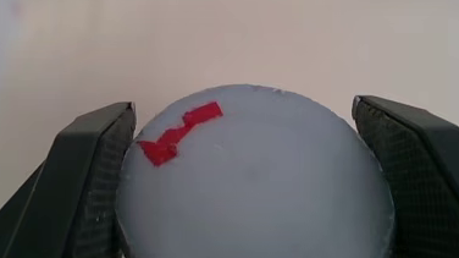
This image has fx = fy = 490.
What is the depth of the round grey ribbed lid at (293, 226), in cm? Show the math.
True span ~ 4.4 cm
Edge pixels: (119, 195), (390, 244)
Span in the image = sqrt((390 - 119)**2 + (244 - 195)**2) = 275 px
Depth = focal length * true span / span in the image = 490 * 4.4 / 275 = 7.8 cm
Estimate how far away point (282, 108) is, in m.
0.092
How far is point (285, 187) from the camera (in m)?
0.078
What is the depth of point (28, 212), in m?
0.064
